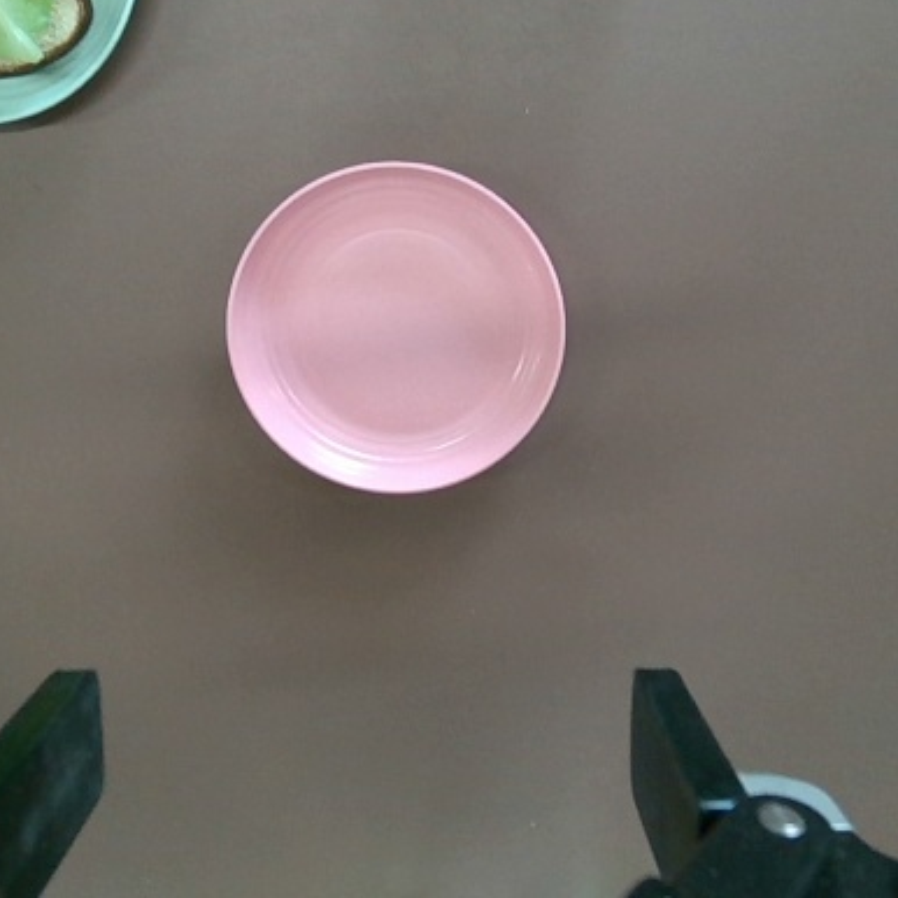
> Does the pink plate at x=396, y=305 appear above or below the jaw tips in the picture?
Above.
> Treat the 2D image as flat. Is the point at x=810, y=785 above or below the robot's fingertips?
Below.
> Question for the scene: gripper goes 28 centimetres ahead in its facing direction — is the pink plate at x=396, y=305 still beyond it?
Yep.
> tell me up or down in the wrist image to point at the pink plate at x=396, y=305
Up.
